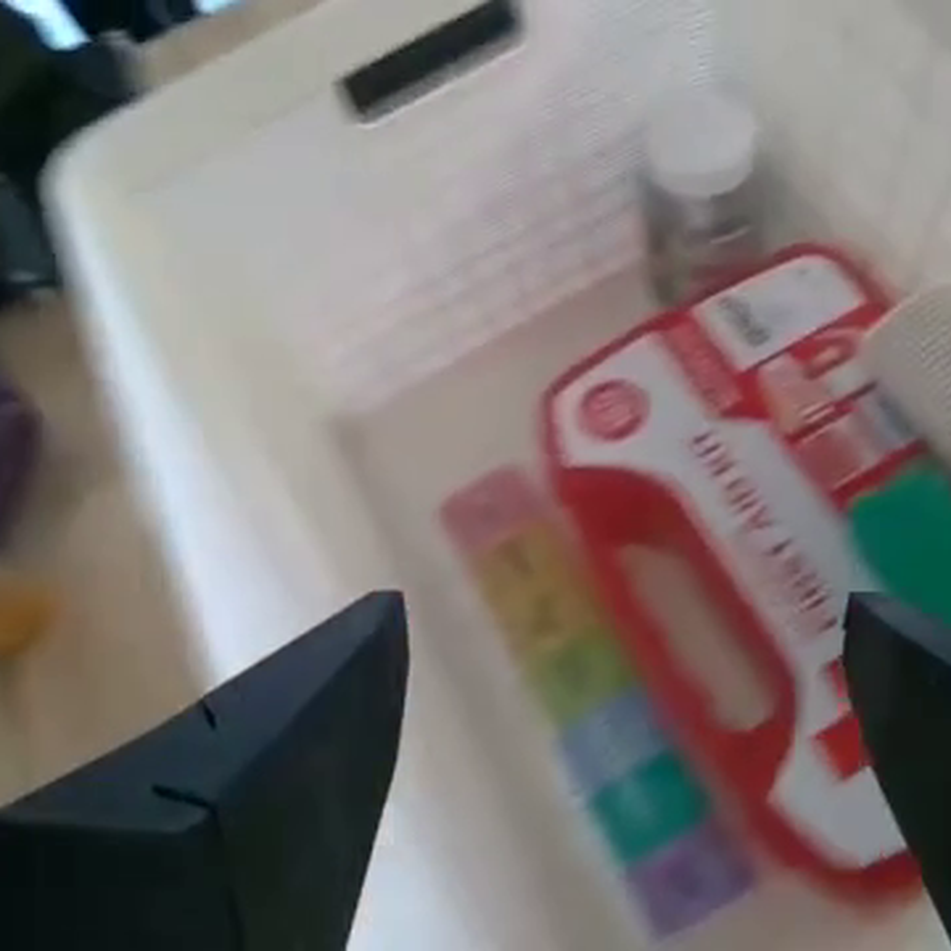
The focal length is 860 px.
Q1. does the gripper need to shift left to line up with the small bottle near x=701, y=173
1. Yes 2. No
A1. 2

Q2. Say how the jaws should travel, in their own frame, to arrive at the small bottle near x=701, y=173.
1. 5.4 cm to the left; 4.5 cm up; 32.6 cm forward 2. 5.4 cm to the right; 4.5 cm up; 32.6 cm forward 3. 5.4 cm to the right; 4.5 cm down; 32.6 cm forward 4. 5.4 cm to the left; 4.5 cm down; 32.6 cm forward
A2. 2

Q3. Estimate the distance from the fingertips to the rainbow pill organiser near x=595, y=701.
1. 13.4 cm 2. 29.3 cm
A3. 2

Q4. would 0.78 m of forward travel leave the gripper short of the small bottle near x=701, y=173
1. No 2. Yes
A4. 1

